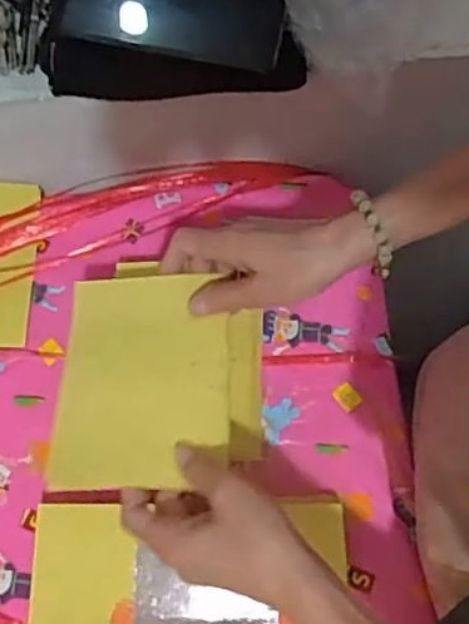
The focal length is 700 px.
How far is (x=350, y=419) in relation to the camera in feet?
1.940

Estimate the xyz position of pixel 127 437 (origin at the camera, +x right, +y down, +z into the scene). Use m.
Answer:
(-0.078, 0.092, 0.508)

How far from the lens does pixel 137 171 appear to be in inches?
26.15

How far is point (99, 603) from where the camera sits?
20.52 inches

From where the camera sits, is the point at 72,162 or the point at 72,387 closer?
the point at 72,387

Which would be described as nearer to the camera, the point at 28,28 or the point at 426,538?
the point at 426,538

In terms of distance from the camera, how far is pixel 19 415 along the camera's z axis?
589 millimetres

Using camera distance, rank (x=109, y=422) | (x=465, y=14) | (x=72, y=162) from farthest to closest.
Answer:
1. (x=72, y=162)
2. (x=465, y=14)
3. (x=109, y=422)

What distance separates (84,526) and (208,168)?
1.098 ft

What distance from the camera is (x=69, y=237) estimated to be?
638 mm

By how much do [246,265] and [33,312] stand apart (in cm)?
24.4

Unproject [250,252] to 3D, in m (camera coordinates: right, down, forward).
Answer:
(0.010, -0.040, 0.465)

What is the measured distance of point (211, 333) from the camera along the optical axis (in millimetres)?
507

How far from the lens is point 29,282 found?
629 mm

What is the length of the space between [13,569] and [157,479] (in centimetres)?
15.5

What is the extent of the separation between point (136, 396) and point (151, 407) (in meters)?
0.014

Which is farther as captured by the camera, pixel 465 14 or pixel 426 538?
pixel 465 14

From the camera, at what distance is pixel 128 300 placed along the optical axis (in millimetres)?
521

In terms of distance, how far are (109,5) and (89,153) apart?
128 millimetres

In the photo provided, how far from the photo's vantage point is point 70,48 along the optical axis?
1.719ft

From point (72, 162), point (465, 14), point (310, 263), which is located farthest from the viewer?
point (72, 162)

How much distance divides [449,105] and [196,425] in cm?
35.9

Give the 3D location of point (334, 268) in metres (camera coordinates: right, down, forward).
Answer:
(0.064, -0.028, 0.455)
